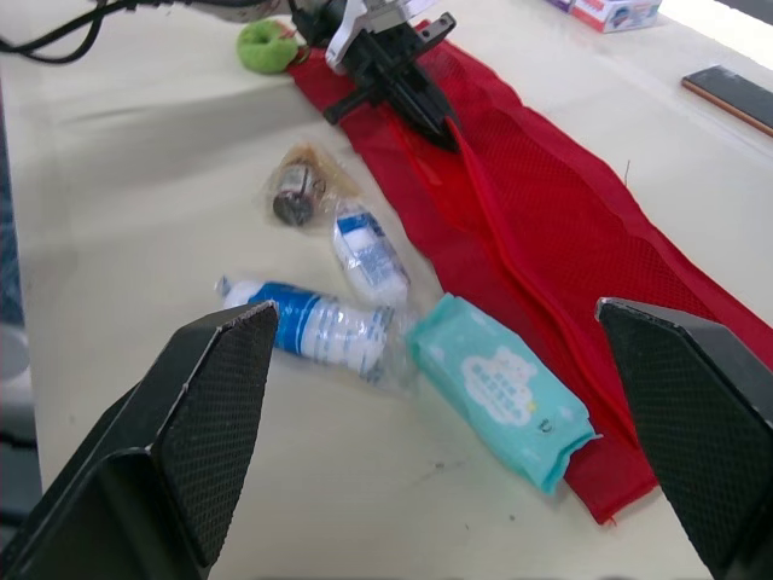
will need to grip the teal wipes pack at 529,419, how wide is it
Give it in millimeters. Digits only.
45
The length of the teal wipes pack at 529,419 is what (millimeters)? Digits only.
95
